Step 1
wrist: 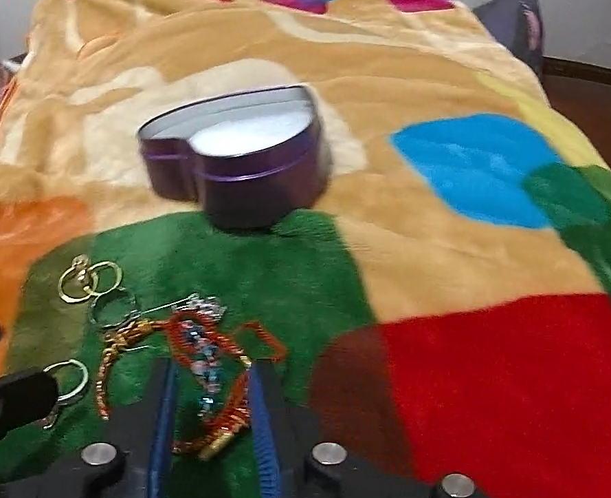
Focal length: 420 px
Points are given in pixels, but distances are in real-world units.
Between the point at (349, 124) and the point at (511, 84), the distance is 341 mm.
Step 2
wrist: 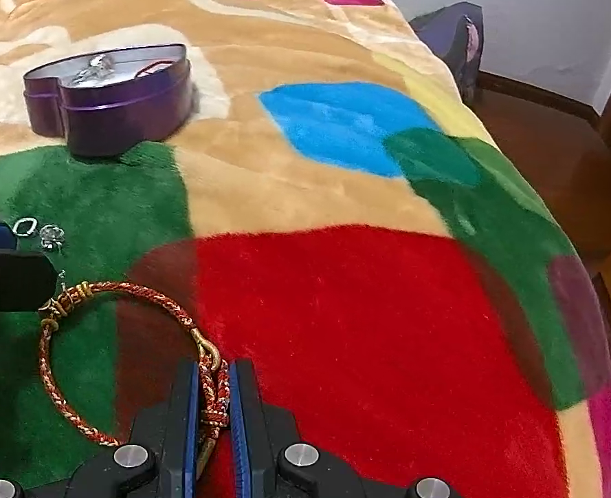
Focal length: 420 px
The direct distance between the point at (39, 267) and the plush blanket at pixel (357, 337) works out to 101 mm.
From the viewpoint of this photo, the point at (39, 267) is 108 mm away.
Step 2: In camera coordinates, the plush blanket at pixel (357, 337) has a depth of 134 mm.
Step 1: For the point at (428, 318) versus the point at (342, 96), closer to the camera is the point at (428, 318).
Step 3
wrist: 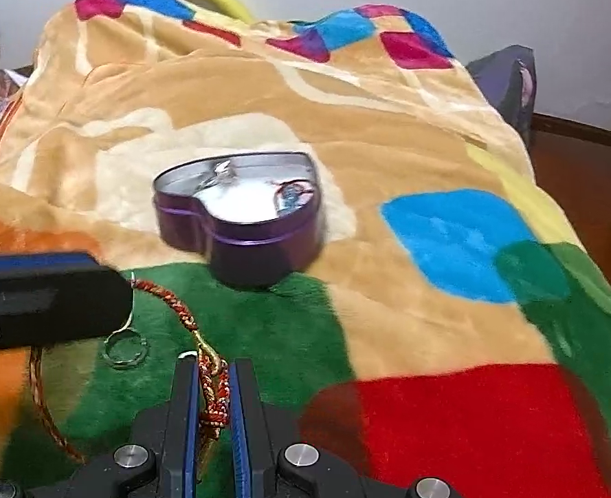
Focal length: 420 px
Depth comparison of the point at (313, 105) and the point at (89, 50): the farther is the point at (89, 50).
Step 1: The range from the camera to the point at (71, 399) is 133 mm.
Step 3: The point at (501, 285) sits 221 mm from the camera.
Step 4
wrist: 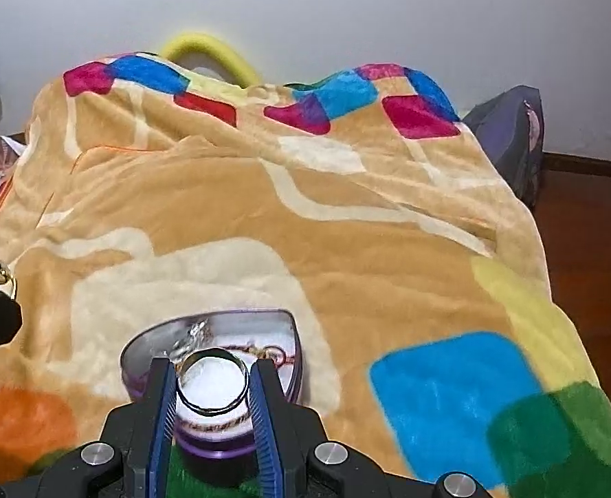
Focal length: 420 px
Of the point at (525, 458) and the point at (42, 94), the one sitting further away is the point at (42, 94).
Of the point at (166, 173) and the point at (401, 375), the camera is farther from the point at (166, 173).
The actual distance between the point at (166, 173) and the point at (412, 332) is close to 261 mm.
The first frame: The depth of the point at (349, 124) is 254 mm.
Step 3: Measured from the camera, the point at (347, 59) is 701 mm away.
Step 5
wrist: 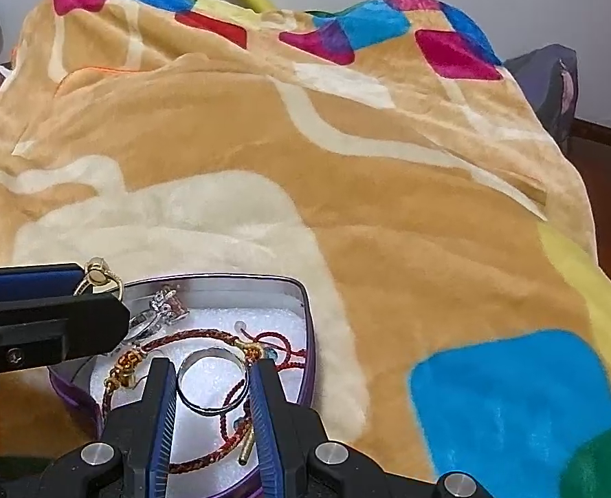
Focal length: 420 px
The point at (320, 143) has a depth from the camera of 261 mm.
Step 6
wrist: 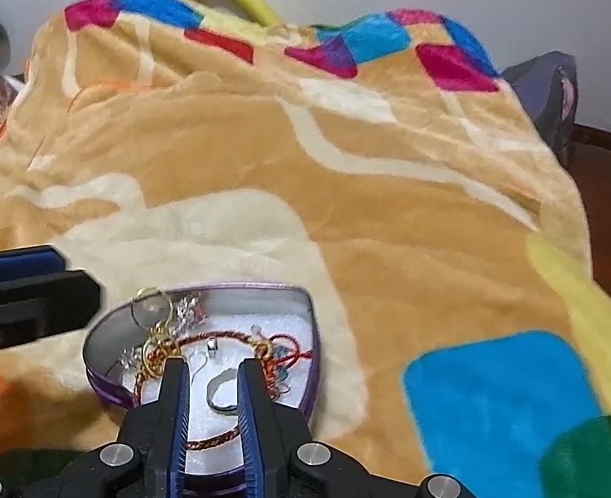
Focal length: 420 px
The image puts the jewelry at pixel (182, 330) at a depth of 183 mm.
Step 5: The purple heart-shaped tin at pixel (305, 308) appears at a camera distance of 154 mm.
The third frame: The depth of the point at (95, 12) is 584 mm.
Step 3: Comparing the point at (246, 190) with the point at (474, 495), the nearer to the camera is the point at (474, 495).
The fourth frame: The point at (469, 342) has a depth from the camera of 254 mm.
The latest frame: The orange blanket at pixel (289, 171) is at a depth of 279 mm.
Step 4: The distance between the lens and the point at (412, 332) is 262 mm.
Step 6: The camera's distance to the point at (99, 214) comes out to 265 mm.
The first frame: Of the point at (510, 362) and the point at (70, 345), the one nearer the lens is the point at (510, 362).
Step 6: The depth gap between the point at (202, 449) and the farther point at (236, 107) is 184 mm.
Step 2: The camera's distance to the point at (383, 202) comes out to 179 mm.
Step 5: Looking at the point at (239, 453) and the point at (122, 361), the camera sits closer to the point at (239, 453).
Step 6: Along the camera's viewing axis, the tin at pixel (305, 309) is 182 mm out.
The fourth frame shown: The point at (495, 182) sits 562 mm from the camera.
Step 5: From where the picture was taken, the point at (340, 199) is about 239 mm away.
